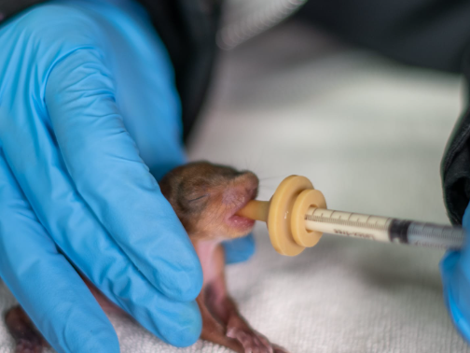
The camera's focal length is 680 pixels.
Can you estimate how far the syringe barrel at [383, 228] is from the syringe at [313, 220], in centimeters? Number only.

1.9

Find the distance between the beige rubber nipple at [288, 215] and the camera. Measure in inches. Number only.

7.4

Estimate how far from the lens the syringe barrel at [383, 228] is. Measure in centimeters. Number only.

18.3

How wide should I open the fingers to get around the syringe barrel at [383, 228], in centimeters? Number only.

0.7

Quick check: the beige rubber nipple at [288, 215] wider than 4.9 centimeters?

No.

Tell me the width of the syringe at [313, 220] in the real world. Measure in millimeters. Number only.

6

